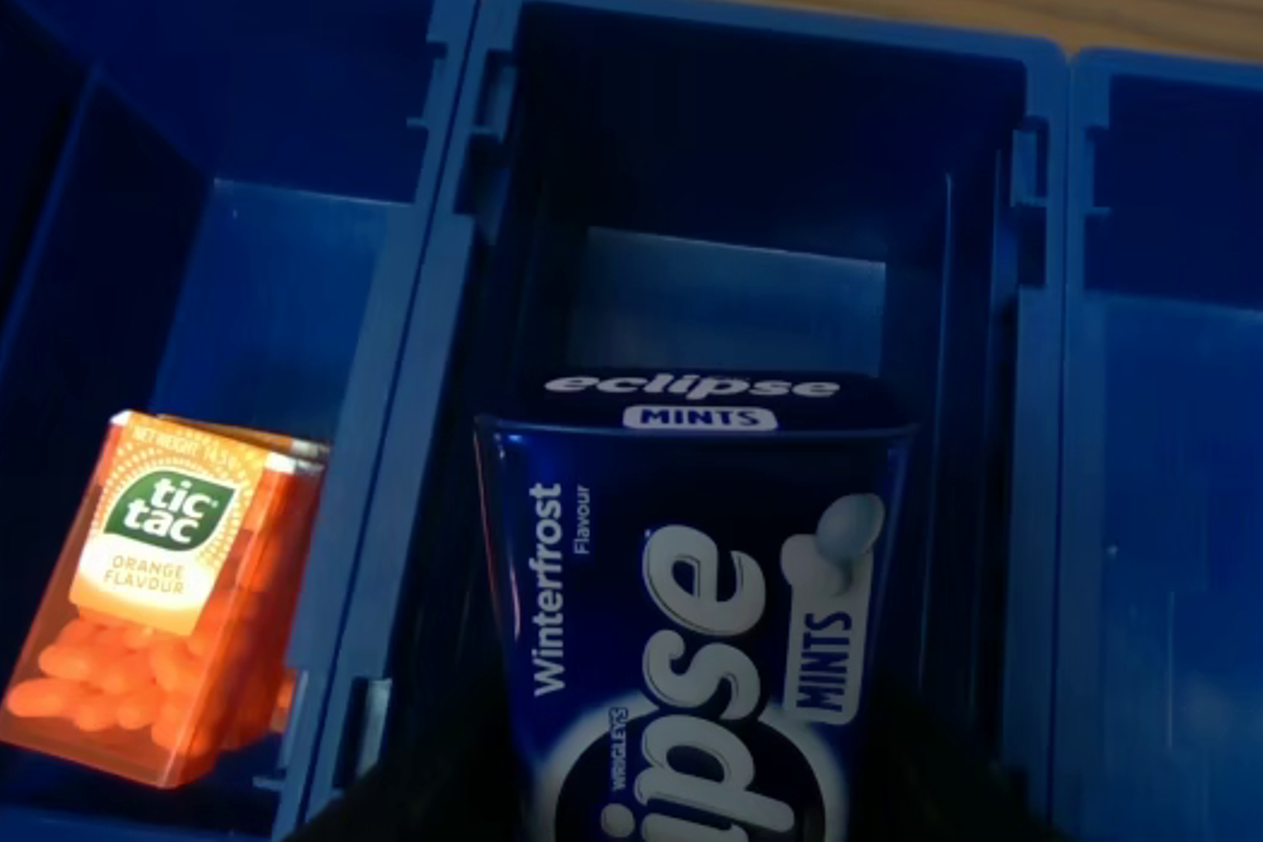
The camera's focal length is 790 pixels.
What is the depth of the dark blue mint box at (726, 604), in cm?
6.6
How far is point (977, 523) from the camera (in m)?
0.126
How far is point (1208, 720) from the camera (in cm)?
18.1
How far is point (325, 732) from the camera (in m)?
0.105
